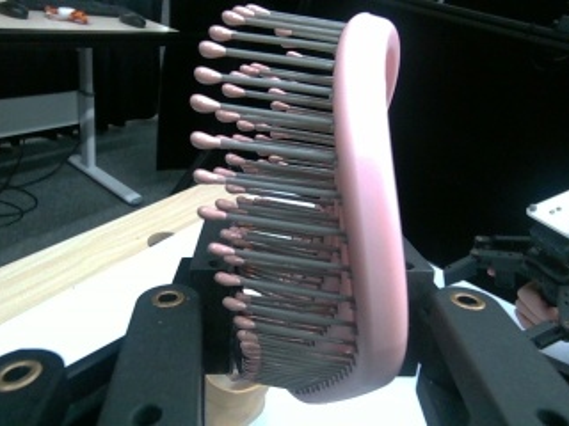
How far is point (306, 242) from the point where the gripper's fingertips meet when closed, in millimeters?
36

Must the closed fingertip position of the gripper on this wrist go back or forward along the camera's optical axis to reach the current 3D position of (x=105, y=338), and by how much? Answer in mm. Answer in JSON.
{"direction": "forward", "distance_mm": 247}

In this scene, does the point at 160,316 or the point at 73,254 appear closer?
the point at 160,316

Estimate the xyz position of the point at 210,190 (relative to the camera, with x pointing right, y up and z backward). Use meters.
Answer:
(-0.131, 0.039, -0.673)

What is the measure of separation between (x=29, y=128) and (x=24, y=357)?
185.9 cm

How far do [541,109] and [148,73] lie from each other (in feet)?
6.536

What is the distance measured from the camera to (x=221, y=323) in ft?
0.264

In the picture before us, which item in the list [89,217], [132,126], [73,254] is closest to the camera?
[73,254]

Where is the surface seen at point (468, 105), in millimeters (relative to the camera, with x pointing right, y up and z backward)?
(491, 289, -1064)

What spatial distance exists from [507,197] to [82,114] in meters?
1.654

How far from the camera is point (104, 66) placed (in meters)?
1.956

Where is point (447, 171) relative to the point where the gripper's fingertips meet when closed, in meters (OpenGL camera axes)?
(0.453, 0.124, -1.003)

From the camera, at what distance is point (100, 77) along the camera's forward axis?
196.8 cm

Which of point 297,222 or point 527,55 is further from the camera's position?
point 527,55

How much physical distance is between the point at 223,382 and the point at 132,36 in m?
1.167

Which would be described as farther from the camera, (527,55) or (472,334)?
(527,55)

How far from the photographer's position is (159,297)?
0.072m

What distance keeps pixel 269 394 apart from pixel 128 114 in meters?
2.253

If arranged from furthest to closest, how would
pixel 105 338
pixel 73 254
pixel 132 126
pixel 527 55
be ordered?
pixel 132 126, pixel 527 55, pixel 73 254, pixel 105 338

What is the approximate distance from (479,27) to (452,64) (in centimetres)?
10.2

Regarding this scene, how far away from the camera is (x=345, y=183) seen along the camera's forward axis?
2.34 inches

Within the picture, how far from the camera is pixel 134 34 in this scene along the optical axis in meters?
1.138

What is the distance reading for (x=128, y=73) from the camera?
2111 mm

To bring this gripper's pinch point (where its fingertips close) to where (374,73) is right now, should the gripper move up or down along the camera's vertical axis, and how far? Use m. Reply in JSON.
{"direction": "up", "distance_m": 0.029}

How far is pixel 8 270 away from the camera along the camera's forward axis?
1.380 ft

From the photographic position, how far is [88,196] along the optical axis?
1.668 metres

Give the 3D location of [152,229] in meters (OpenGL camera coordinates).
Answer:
(-0.193, -0.025, -0.545)
